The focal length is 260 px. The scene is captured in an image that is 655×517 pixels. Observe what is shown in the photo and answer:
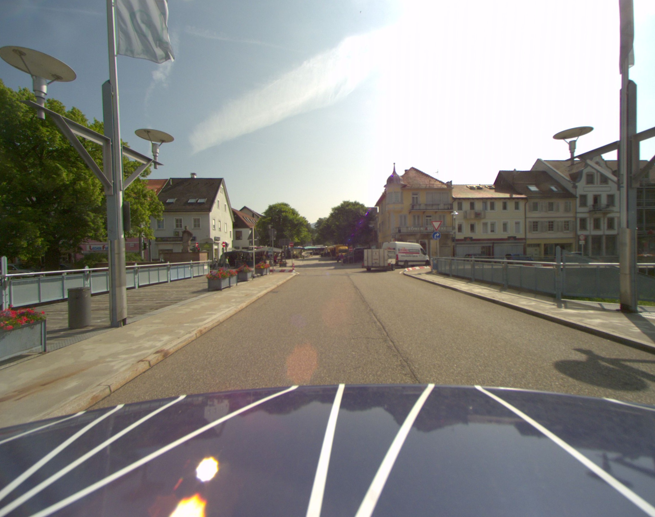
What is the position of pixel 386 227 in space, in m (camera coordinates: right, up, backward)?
(9.50, 5.02, -41.69)

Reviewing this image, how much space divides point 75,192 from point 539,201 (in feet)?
167

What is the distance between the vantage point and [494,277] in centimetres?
992

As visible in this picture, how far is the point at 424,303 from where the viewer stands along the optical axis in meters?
8.11

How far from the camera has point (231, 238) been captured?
150 ft

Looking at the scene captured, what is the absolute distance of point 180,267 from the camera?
1836cm

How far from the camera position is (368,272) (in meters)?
21.2

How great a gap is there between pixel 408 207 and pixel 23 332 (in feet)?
120

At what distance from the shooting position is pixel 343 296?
9717mm

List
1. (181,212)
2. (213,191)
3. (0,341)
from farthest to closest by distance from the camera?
(213,191)
(181,212)
(0,341)

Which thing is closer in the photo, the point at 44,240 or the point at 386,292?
the point at 386,292

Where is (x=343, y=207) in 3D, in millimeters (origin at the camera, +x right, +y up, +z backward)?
(2693, 8209, -42243)

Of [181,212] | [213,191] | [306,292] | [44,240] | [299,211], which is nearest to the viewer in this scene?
[306,292]

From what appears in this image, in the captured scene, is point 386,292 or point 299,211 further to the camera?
point 299,211

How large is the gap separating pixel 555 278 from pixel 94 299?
25130 millimetres

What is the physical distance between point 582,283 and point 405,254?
64.0ft

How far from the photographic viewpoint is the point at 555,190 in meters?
37.5

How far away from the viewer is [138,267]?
18.6 m

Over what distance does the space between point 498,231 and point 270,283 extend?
118ft

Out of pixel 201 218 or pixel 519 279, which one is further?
pixel 201 218

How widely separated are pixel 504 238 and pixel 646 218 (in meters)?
24.6

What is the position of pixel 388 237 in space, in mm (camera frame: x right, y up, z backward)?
(9382, 3288, -40004)

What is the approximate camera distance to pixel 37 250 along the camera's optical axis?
1656cm
